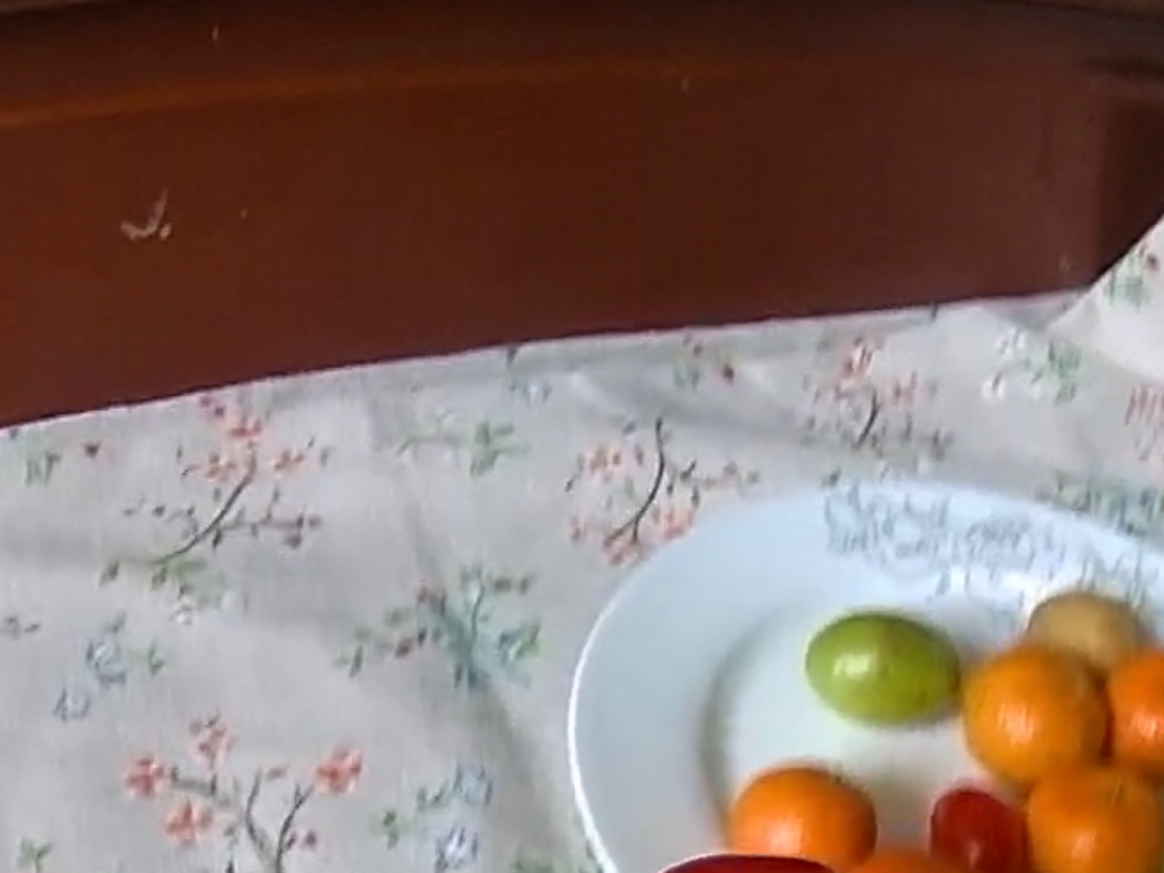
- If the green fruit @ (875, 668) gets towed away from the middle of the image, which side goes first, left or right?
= right
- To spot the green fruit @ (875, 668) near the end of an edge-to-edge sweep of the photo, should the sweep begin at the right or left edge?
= left
